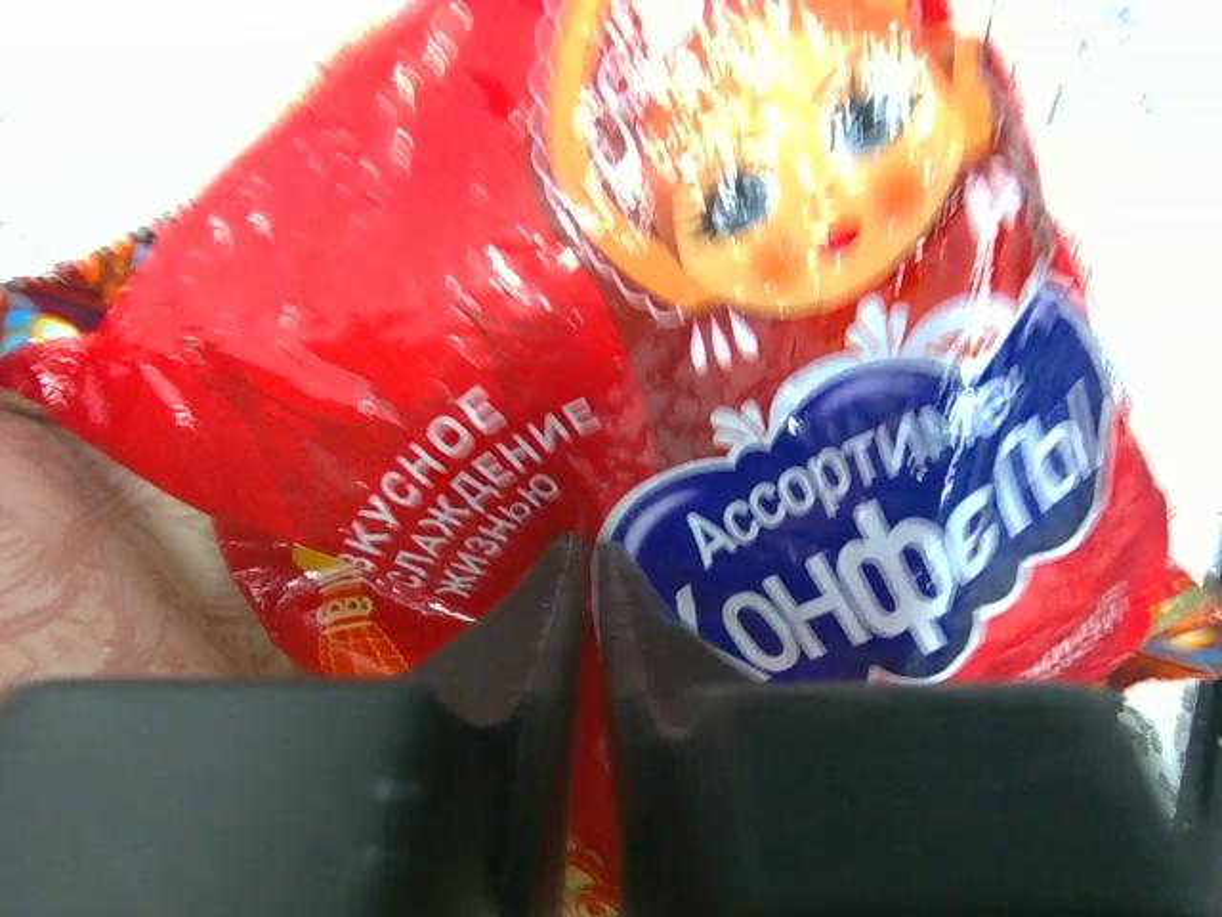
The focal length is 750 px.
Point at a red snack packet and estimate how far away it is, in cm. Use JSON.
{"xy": [701, 285], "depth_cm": 11.6}
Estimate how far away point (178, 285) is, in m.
0.136
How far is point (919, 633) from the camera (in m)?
0.128
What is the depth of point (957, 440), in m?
0.120
